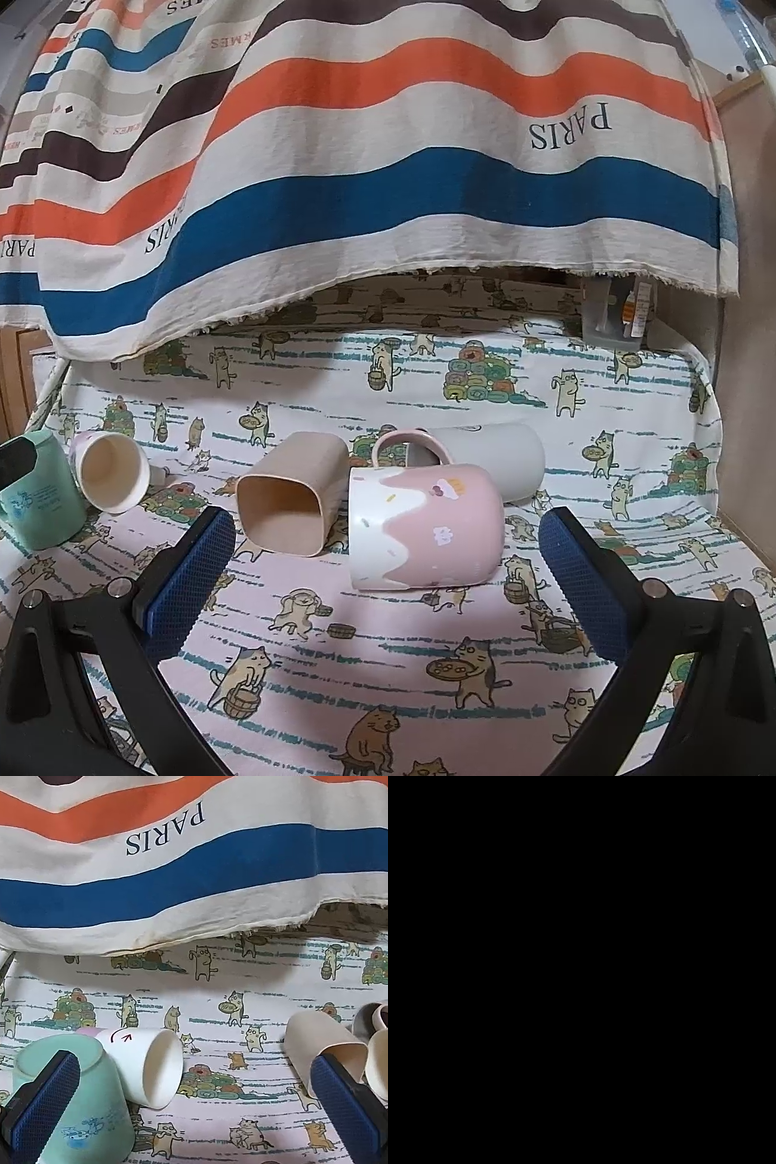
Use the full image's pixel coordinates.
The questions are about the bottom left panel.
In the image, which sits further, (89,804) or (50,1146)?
(89,804)

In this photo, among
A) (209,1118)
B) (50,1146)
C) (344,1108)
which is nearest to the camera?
(344,1108)

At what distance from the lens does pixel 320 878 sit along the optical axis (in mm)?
338

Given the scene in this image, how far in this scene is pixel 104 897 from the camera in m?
0.333

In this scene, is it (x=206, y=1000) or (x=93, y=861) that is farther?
(x=206, y=1000)

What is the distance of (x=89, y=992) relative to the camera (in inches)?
15.63

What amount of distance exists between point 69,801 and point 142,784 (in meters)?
0.121

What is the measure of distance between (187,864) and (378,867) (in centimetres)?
26.1

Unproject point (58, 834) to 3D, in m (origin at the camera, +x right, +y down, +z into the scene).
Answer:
(-0.200, -0.201, 0.339)

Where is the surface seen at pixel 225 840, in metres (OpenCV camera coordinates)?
(0.033, -0.140, 0.272)

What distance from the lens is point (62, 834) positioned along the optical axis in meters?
0.340

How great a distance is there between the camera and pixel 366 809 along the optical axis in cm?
28.3

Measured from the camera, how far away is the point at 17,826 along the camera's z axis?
0.291 m

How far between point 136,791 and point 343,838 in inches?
11.87

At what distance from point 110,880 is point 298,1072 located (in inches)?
13.14

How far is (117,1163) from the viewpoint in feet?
0.555

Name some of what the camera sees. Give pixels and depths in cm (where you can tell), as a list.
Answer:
- mint green cup [78, 1105]: 14.9 cm
- white paper cup [145, 1064]
- striped towel [185, 823]: 30.7 cm

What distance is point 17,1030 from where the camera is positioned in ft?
1.249
